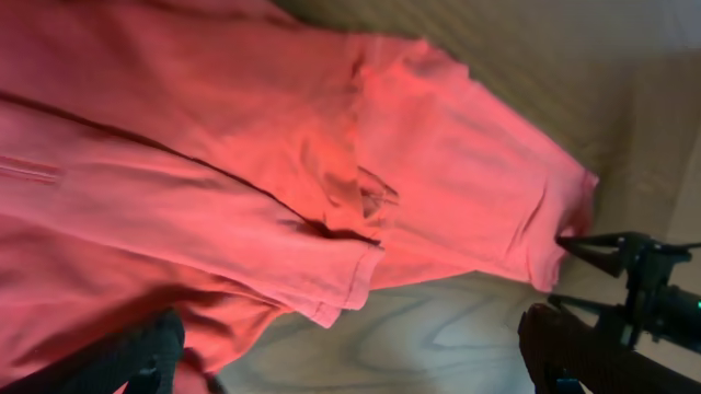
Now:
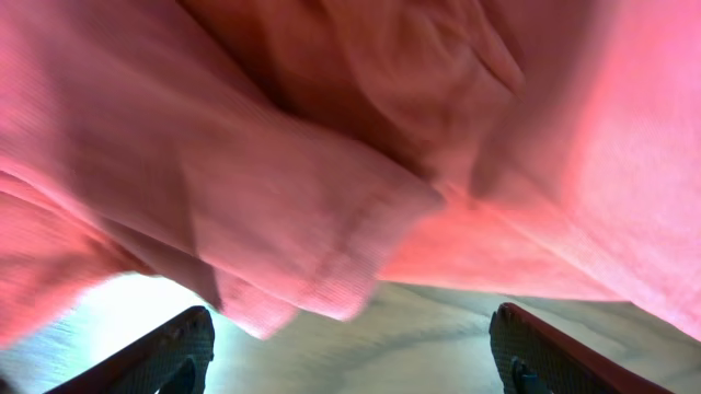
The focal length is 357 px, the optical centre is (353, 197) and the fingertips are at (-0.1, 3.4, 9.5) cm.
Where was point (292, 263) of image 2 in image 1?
[339, 290]
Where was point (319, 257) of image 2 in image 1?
[347, 285]
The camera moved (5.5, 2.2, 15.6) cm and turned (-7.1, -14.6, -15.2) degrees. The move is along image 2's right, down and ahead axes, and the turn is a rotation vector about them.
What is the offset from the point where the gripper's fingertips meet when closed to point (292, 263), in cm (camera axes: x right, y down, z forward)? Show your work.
Match in image 1: (339, 290)
Lens distortion: small
Corrected for the turn = (339, 290) rotated by (7.1, 14.6, 15.2) degrees = (411, 250)
Parallax in x = 411 - 292 = 119 px
Pixels from centre = 411 - 353 = 58 px
Depth = (focal length × move right - pixels from centre × move ahead) / parallax = (357 × 5.5 - 58 × 15.6) / 119 = (1963.5 - 904.8) / 119 = 1058.7 / 119 = 8.9 cm
Right of the camera = (x - centre x) × depth / focal length = (292 - 353) × 8.9 / 357 = -1.5 cm
Down from the camera = (y - centre y) × depth / focal length = (263 - 197) × 8.9 / 357 = 1.6 cm
From the fingertips = (right, down, depth) - fingertips = (-1.5, 1.6, 8.9) - (-0.1, 3.4, 9.5) = (-1.4, -1.8, -0.6) cm
Is that point where the fingertips would close? maybe
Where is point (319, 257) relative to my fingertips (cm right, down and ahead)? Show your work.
Match in image 1: (347, 285)
Lens distortion: small
Corrected for the turn = (347, 285) rotated by (7.1, 14.6, 15.2) degrees = (420, 248)
Parallax in x = 420 - 319 = 101 px
Pixels from centre = 420 - 353 = 67 px
Depth = (focal length × move right - pixels from centre × move ahead) / parallax = (357 × 5.5 - 67 × 15.6) / 101 = (1963.5 - 1045.2) / 101 = 918.3 / 101 = 9.1 cm
Right of the camera = (x - centre x) × depth / focal length = (319 - 353) × 9.1 / 357 = -0.9 cm
Down from the camera = (y - centre y) × depth / focal length = (257 - 197) × 9.1 / 357 = 1.5 cm
From the fingertips = (right, down, depth) - fingertips = (-0.9, 1.5, 9.1) - (-0.1, 3.4, 9.5) = (-0.8, -1.9, -0.4) cm
Is that point where the fingertips would close? no
